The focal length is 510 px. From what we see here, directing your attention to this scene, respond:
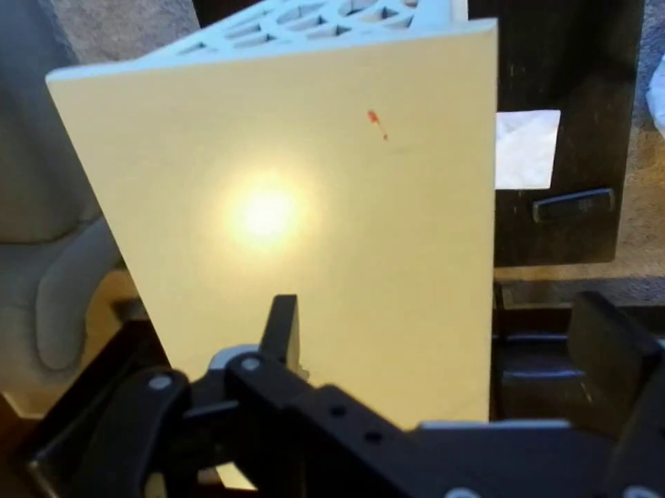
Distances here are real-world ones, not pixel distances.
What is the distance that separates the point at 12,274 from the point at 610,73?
4.515ft

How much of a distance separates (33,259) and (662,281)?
1.71 metres

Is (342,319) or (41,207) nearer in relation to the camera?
(342,319)

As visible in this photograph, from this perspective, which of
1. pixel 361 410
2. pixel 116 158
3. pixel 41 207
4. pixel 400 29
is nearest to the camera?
pixel 361 410

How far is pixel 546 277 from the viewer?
1523 millimetres

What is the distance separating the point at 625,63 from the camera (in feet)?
2.87

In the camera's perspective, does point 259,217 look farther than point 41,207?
No

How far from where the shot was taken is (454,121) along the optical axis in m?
0.27

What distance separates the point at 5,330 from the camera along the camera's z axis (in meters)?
1.23

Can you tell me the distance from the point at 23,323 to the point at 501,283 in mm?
1309

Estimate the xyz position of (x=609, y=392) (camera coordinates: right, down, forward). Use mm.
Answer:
(75, 39, 136)

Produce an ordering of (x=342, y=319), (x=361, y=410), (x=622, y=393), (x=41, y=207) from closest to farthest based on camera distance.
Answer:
(x=361, y=410)
(x=622, y=393)
(x=342, y=319)
(x=41, y=207)

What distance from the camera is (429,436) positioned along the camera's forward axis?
0.09m

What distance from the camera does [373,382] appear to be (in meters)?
0.40

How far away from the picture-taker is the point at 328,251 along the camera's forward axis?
0.33m

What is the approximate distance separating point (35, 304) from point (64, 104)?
1.13 metres

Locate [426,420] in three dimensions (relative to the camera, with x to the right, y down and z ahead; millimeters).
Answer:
(78, 143, 421)

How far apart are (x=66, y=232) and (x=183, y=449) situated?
141.9cm

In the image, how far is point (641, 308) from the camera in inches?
53.92

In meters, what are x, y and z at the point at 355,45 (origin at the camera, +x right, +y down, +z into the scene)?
(0.012, -0.102, 0.255)

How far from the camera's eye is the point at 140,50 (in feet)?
4.29

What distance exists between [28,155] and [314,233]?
1165 millimetres

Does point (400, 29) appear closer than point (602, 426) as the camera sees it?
Yes
